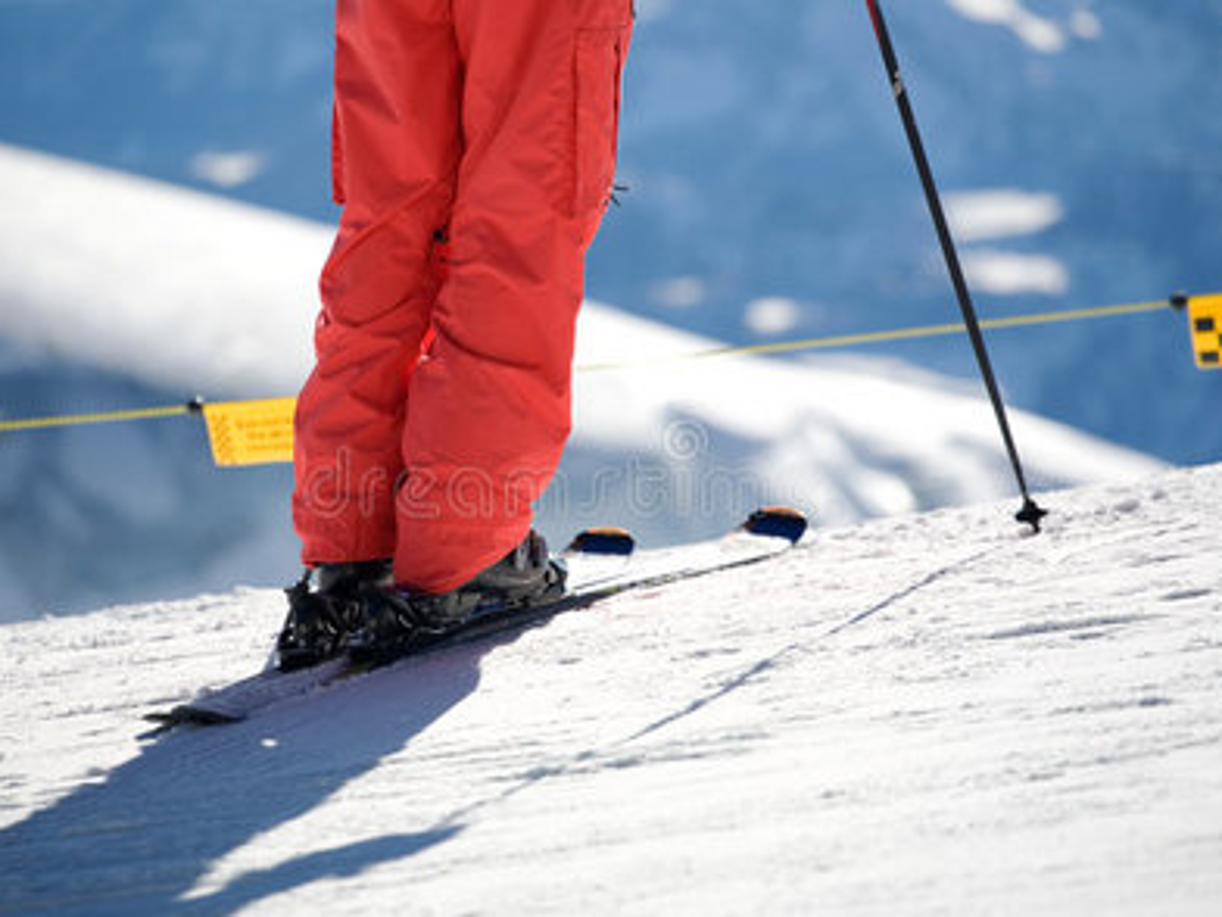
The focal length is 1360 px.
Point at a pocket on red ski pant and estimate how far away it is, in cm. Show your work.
Position in the image: (596, 116)
Opposite edges: (590, 238), (603, 26)
Apparent span = sqrt((603 - 590)^2 + (238 - 26)^2) = 212 px
Physical span: about 27.6 cm
Depth = focal length * physical span / apparent span = 1360 * 27.6 / 212 = 177.1 cm
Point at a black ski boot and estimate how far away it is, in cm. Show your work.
Position in the image: (456, 606)
Opposite edges: (353, 644), (559, 562)
Apparent span = sqrt((559 - 353)^2 + (644 - 562)^2) = 222 px
Physical span: about 28.7 cm
Depth = focal length * physical span / apparent span = 1360 * 28.7 / 222 = 175.8 cm
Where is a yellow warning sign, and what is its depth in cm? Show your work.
Position in the image: (250, 431)
Opposite edges: (210, 435), (291, 425)
Apparent span = sqrt((291 - 210)^2 + (435 - 425)^2) = 82 px
Physical span: about 20.2 cm
Depth = focal length * physical span / apparent span = 1360 * 20.2 / 82 = 335.0 cm
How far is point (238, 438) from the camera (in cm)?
338.9
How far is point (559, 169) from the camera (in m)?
1.760
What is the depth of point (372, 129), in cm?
181.2
